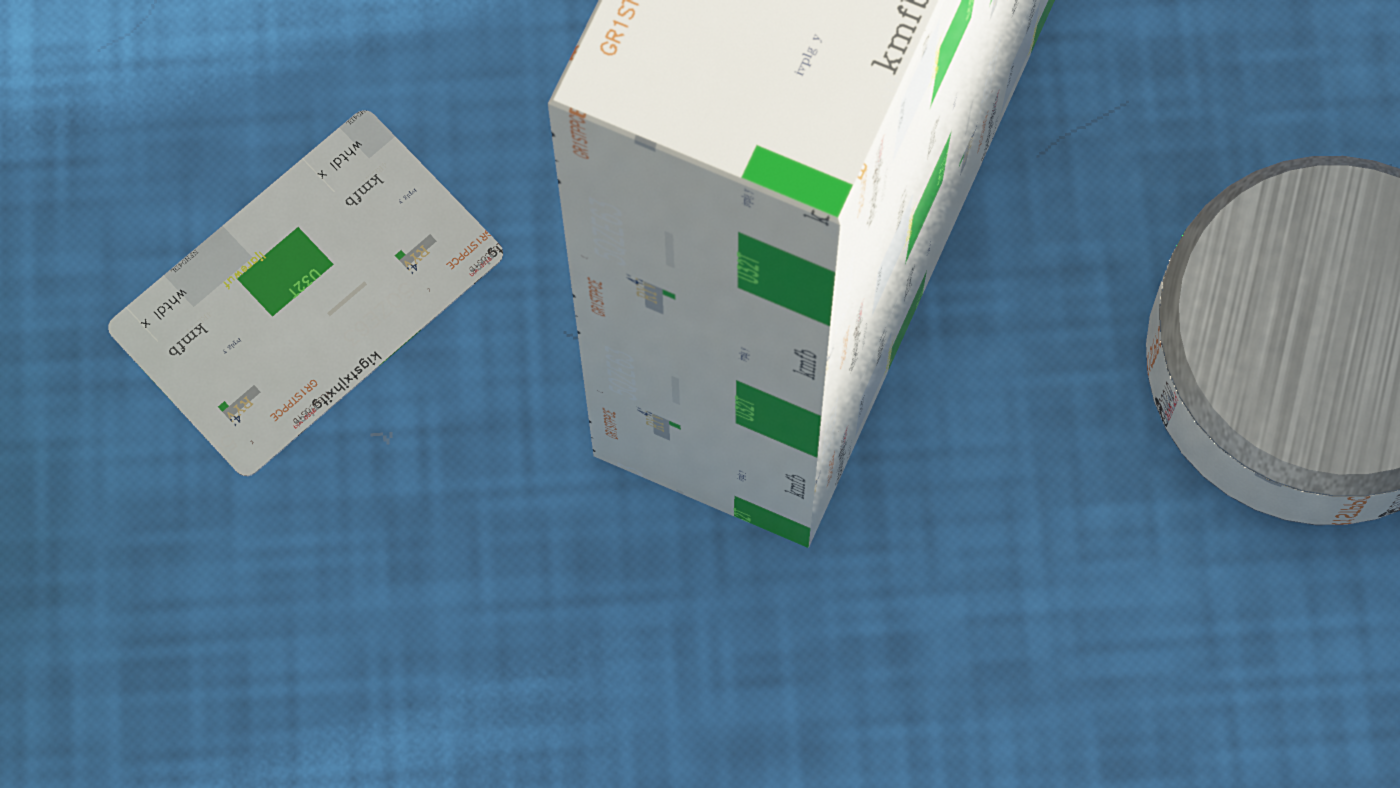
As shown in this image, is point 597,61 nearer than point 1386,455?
Yes

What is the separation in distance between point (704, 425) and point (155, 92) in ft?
0.62

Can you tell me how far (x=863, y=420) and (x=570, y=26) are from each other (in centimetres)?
12.9

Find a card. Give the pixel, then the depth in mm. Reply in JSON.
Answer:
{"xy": [305, 292], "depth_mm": 834}

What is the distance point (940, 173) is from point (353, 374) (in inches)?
6.59

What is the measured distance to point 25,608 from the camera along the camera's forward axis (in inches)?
31.94

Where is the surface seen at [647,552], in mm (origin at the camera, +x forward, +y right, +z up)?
(814, -13, -38)

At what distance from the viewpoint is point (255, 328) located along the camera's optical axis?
83.1cm

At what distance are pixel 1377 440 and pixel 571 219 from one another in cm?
22.7

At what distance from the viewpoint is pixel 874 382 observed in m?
0.80

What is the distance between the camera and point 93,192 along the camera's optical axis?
843mm

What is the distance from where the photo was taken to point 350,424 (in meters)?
0.82

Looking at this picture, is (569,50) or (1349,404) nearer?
(1349,404)

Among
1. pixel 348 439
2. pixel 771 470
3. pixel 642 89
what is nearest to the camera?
pixel 642 89

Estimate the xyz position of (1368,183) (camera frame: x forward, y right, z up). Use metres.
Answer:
(0.804, 0.160, 0.050)

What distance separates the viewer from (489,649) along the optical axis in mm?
808

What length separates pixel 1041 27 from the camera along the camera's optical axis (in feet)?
2.79

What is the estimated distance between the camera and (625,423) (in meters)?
0.78
